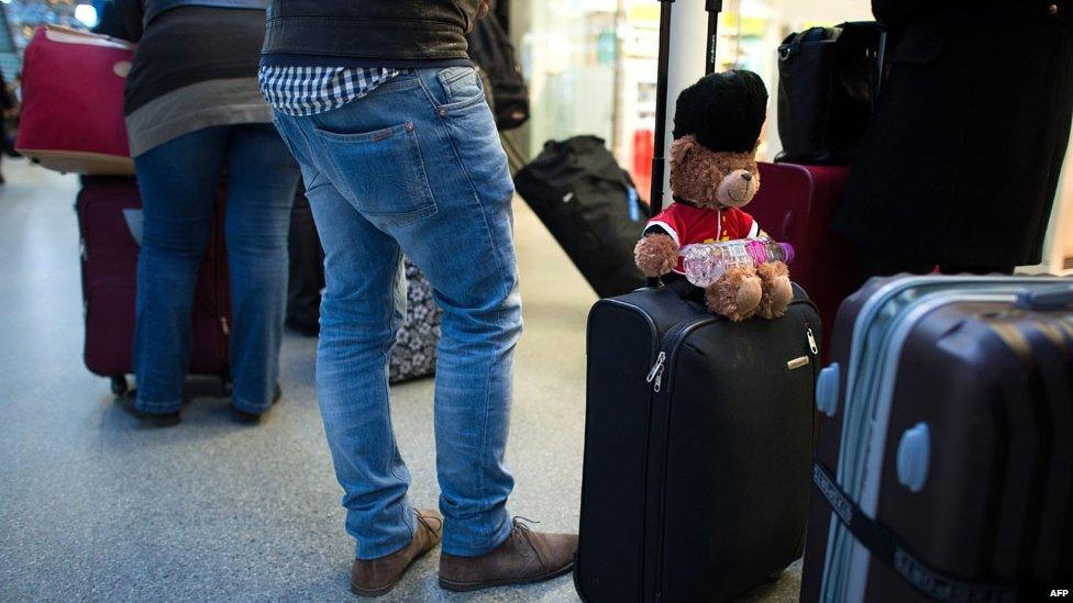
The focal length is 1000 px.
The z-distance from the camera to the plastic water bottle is 1.73 m.
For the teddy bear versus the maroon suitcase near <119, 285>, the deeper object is the maroon suitcase.
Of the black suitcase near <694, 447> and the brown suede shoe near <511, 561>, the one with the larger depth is the brown suede shoe.
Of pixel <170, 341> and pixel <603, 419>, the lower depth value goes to pixel <603, 419>.
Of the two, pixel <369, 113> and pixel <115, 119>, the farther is pixel <115, 119>.
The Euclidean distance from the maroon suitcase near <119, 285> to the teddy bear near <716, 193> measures 1.84 m.
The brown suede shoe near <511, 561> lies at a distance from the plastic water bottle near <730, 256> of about 0.74 m.
